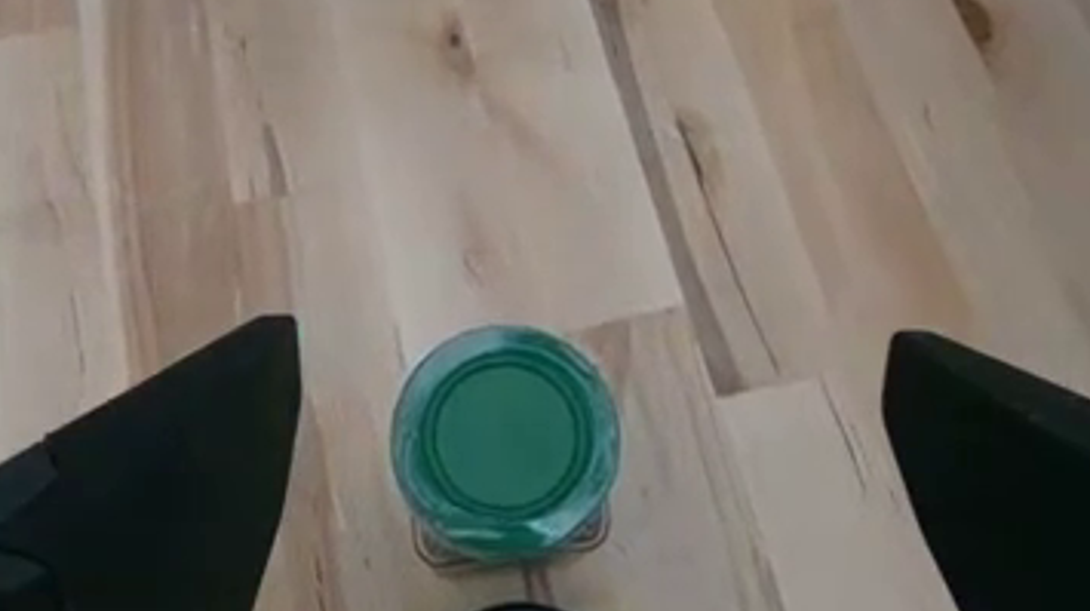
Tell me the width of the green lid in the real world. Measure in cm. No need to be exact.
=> 4 centimeters
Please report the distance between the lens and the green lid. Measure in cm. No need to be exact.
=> Around 20 centimeters.
